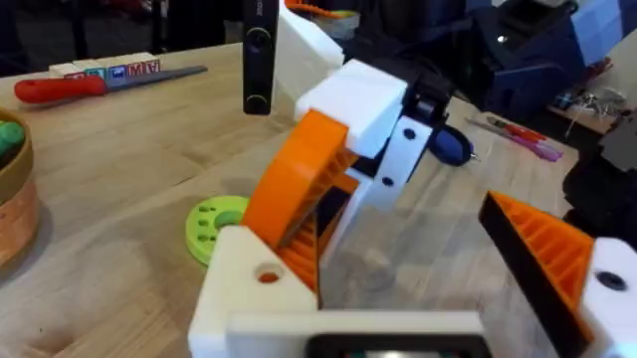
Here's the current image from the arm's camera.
Input: How far is pixel (104, 18) from me, looking through this camera, in cm? Number only.
Output: 299
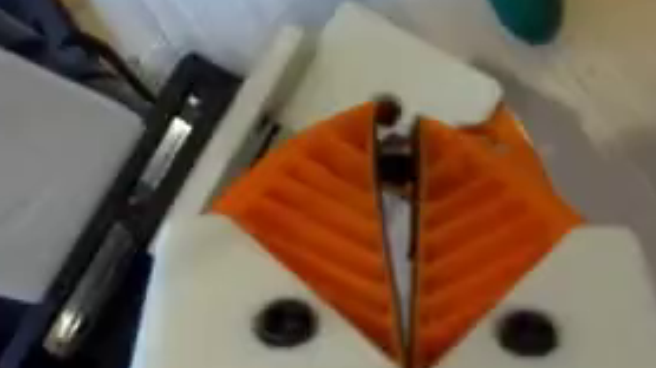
Input: How far is pixel (433, 265) from me, looking through this camera, in cm? Number only.
Output: 16
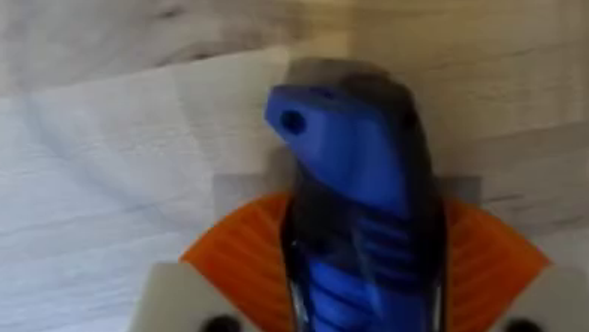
Input: How far is pixel (47, 166) from me, looking through this camera, in cm? Number only.
Output: 20
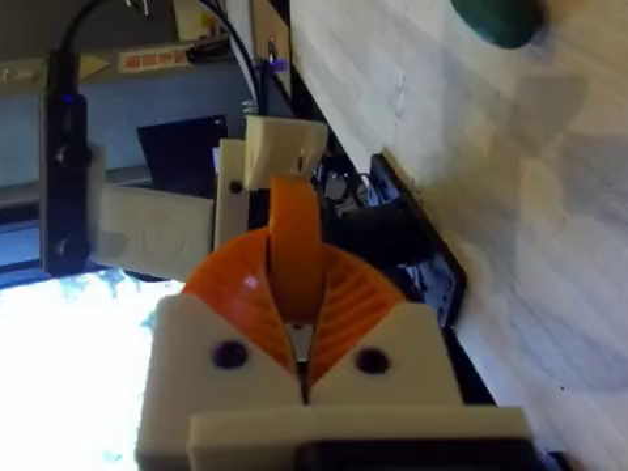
Input: How far is pixel (589, 429) from me, looking through this camera, in cm? Number only.
Output: 29
